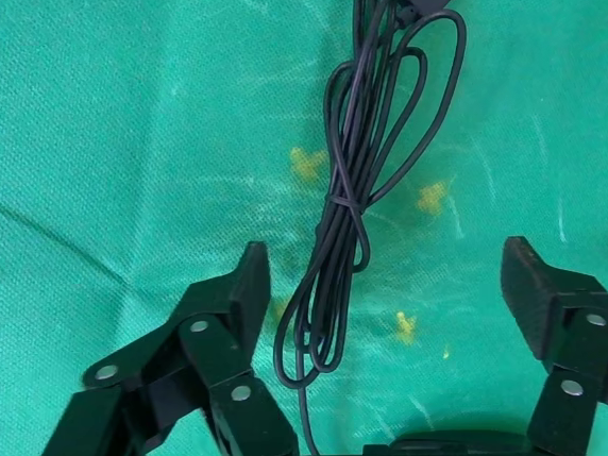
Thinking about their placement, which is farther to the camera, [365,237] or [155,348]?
[365,237]

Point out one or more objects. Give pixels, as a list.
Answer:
- cord (344, 210)

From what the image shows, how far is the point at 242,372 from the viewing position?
9.3 cm

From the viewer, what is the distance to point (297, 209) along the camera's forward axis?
173 mm

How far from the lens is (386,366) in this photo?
7.60 inches

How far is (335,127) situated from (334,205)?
27mm

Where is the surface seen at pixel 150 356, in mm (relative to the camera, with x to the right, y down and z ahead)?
(-33, 28, 104)

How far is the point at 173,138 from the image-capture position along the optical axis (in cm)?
16.0

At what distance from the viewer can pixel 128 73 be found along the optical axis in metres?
0.154

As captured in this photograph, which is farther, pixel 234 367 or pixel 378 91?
pixel 378 91

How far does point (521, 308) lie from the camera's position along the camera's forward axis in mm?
133

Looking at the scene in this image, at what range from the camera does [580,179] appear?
0.659 ft

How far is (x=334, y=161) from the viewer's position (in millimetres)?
158

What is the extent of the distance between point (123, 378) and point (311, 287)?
7.8 centimetres

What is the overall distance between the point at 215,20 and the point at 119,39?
30 mm

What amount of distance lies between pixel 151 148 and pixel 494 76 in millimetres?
135

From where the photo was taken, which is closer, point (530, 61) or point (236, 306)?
point (236, 306)

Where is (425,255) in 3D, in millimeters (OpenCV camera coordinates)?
(51, 12, 189)
